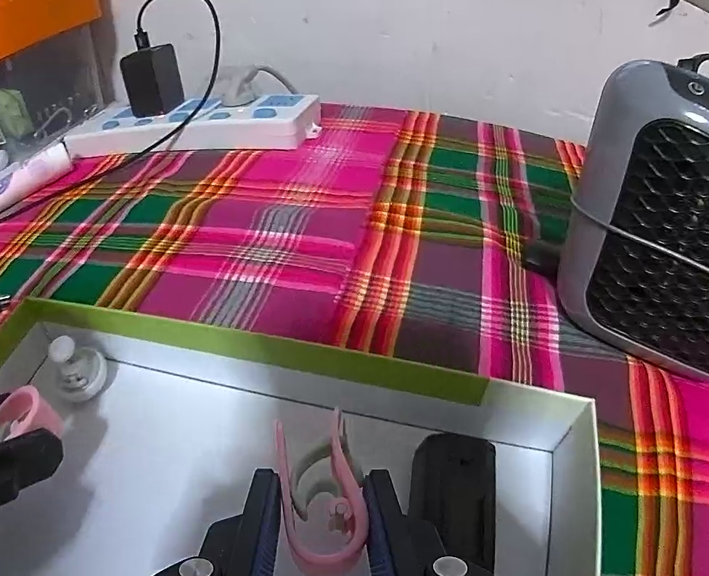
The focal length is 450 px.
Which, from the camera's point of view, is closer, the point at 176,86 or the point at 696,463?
the point at 696,463

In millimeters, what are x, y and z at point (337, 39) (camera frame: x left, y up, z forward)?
(13, 287, 454)

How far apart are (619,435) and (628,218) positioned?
0.288 feet

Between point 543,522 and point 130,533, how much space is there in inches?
5.74

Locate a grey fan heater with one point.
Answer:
(697, 233)

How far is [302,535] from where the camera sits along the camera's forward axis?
0.101 meters

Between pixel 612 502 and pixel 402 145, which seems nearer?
pixel 612 502

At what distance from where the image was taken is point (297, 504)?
10.7 cm

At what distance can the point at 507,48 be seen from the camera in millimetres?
413

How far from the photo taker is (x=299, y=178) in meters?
0.304

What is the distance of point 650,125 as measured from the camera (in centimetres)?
12.7

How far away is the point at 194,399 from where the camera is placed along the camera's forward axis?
166 mm

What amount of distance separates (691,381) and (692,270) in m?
0.070

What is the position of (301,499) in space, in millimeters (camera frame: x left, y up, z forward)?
(14, -56, 109)

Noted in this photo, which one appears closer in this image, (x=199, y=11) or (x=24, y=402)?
(x=24, y=402)

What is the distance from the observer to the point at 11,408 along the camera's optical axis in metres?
0.123

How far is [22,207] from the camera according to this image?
0.312m

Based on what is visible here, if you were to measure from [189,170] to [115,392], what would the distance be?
209mm
